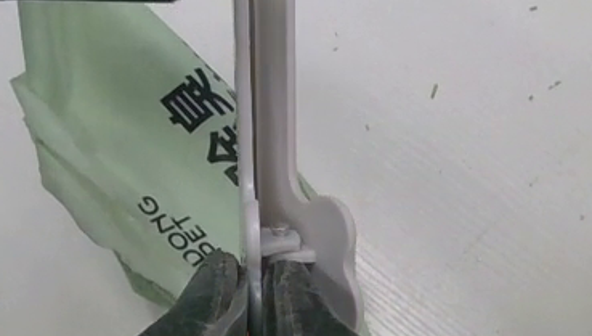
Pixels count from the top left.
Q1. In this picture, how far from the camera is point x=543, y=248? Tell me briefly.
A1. Point x=543, y=248 is at a depth of 42.1cm.

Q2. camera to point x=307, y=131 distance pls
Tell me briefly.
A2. Measured from the camera, point x=307, y=131 is 46.7cm away.

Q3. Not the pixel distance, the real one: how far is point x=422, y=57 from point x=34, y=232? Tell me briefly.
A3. The segment joining point x=422, y=57 and point x=34, y=232 has a length of 29.0cm.

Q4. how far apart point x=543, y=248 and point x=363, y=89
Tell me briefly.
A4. Between point x=543, y=248 and point x=363, y=89, the distance is 15.5cm.

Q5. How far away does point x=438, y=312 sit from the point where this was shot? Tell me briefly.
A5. Relative to the camera, point x=438, y=312 sits at a depth of 41.3cm.

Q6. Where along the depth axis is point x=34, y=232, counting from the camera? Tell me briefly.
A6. Point x=34, y=232 has a depth from the camera of 46.0cm.

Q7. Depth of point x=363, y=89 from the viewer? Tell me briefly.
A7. Along the camera's viewing axis, point x=363, y=89 is 47.6cm out.

